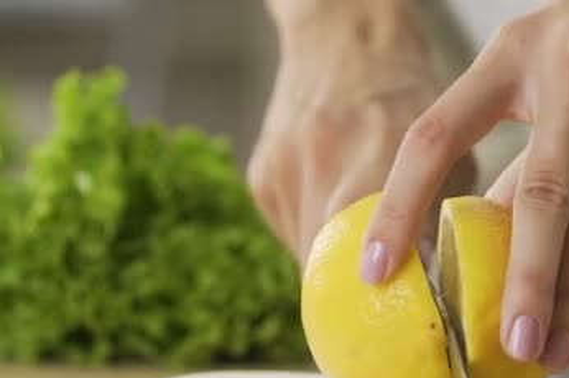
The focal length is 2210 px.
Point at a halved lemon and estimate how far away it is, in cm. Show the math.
Location: (410, 316)
Endpoints: (303, 283), (545, 372)
Span in pixels = sqrt((545 - 303)^2 + (372 - 283)^2) = 258 px
Physical span: about 8.4 cm
Depth = focal length * physical span / span in pixels = 2210 * 8.4 / 258 = 72.0 cm
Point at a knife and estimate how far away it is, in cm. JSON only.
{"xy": [457, 368], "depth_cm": 71.4}
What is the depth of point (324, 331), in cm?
72.7
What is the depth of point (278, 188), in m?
0.933
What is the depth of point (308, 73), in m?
0.939
